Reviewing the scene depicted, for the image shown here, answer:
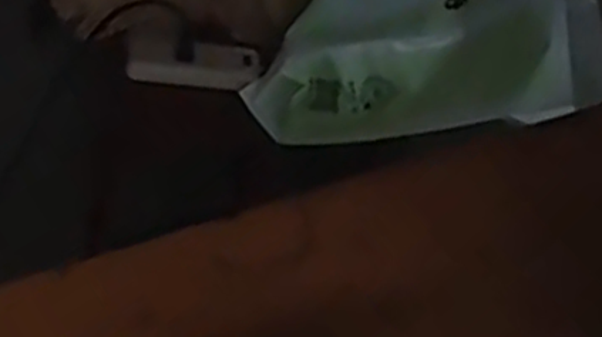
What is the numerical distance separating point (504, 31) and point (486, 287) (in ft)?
1.060

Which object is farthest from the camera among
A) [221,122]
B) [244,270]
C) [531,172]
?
[221,122]

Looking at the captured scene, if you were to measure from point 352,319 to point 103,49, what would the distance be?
54.5cm

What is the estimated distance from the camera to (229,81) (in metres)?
0.923

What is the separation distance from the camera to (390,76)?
84.4 cm

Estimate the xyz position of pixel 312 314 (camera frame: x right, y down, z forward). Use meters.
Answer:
(0.006, 0.083, 0.484)

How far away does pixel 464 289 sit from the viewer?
0.521m

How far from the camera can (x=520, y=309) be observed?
0.524 metres

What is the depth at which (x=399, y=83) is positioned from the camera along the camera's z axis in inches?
33.06

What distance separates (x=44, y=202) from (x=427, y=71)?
0.479m

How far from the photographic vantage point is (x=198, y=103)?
0.941 m

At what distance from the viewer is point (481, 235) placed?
0.549 meters

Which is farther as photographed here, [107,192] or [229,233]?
[107,192]

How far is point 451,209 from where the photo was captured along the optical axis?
1.819 feet

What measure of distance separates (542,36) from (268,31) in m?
0.331

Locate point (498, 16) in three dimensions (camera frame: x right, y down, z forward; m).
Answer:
(0.176, -0.135, 0.785)

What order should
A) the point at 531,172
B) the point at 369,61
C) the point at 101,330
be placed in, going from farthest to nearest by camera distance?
the point at 369,61, the point at 531,172, the point at 101,330

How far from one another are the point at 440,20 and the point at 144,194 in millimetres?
399

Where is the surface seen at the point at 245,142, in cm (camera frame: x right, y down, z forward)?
(-6.3, -2.9, 96.7)

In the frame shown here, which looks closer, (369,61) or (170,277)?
(170,277)

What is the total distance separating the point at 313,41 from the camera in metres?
0.871

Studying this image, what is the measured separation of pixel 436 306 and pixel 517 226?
9.2cm

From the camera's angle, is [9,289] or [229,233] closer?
[9,289]
